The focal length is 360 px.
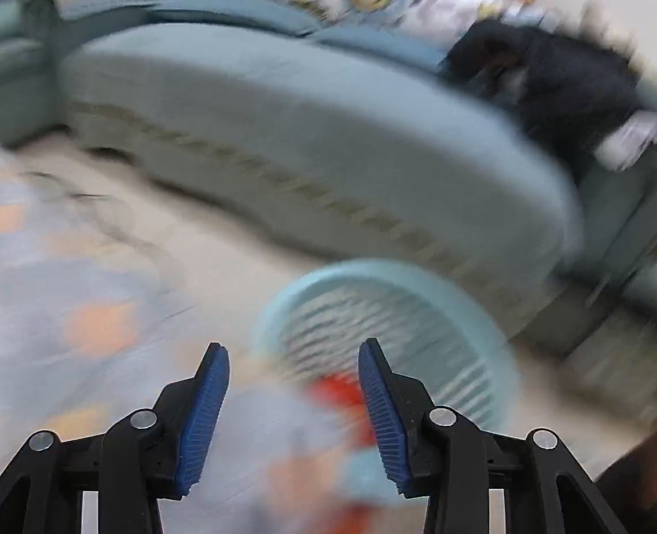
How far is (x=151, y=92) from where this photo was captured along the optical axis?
0.758 meters

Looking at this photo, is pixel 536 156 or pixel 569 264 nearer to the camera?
pixel 569 264

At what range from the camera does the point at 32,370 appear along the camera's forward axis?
0.159 m

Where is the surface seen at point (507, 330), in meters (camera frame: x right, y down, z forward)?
(0.424, 0.148, 0.754)

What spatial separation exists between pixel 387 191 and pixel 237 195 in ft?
1.242

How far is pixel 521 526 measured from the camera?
0.054 meters

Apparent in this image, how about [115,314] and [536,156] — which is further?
[536,156]

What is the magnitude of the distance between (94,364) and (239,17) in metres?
1.122

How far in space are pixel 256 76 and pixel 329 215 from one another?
345 mm

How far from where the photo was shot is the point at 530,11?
81.0cm

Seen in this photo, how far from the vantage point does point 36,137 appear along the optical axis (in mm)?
1012

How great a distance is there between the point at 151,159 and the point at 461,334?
90.9 centimetres

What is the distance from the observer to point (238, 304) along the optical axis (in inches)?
29.27

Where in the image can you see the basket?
(388, 343)

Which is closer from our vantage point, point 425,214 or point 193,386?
point 193,386

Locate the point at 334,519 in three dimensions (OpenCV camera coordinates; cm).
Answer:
(0.7, 15.6, 18.2)

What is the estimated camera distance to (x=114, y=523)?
42mm

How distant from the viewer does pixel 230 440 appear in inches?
6.90
